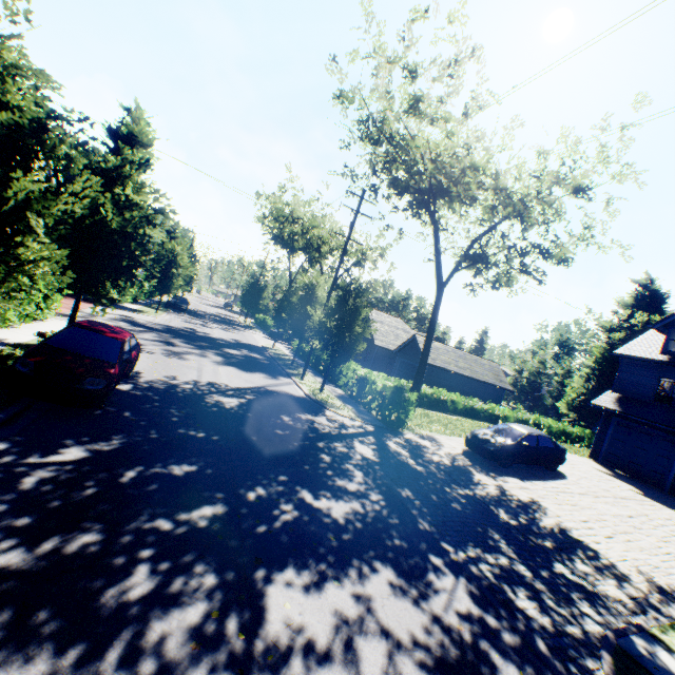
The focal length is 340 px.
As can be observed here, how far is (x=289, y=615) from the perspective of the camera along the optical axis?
440 cm

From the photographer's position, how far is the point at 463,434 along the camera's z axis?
1889cm

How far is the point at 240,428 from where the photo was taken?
33.2 ft

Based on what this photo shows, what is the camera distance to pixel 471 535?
8.15 m

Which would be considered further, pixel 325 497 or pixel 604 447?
pixel 604 447

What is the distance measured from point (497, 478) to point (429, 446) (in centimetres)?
289

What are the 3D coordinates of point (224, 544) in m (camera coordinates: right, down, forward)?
(-1.76, 3.23, 5.25)

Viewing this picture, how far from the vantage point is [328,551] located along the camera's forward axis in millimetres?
5902

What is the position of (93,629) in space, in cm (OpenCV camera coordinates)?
(-253, 302, 350)

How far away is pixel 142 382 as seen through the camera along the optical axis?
37.2 feet

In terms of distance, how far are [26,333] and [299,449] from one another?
1077 cm

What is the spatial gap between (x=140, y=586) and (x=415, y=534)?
538 cm

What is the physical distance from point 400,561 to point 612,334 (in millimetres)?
51193

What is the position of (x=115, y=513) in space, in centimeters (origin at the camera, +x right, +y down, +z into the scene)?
(-340, 269, 518)

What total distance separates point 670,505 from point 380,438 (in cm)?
1330

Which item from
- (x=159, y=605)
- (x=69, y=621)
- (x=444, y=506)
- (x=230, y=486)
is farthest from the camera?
(x=444, y=506)

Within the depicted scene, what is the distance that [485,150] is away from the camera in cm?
1705

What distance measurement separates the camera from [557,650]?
533 centimetres

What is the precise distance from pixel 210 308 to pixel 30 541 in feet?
203

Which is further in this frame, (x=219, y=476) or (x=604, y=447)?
(x=604, y=447)

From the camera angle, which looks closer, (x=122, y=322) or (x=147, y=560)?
(x=147, y=560)

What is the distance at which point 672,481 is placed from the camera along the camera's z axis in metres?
17.9

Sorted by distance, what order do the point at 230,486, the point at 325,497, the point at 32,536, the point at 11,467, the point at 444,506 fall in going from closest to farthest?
the point at 32,536 → the point at 11,467 → the point at 230,486 → the point at 325,497 → the point at 444,506
